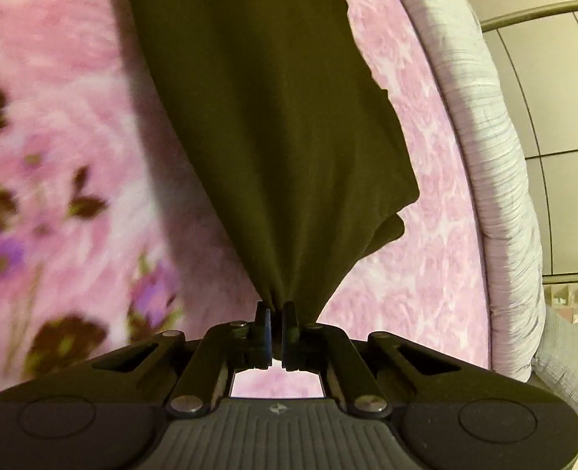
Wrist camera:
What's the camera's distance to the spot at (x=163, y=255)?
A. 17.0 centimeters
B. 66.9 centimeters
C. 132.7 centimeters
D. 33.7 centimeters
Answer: A
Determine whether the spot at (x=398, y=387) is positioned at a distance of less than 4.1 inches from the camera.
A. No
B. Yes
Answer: B
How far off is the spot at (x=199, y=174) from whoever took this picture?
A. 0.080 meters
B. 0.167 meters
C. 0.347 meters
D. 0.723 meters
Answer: B
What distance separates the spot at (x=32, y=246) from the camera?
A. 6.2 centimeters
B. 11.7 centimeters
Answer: B
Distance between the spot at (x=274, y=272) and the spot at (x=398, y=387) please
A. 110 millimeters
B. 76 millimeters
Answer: A
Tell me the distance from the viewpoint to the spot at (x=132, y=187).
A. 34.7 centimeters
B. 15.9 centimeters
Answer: B
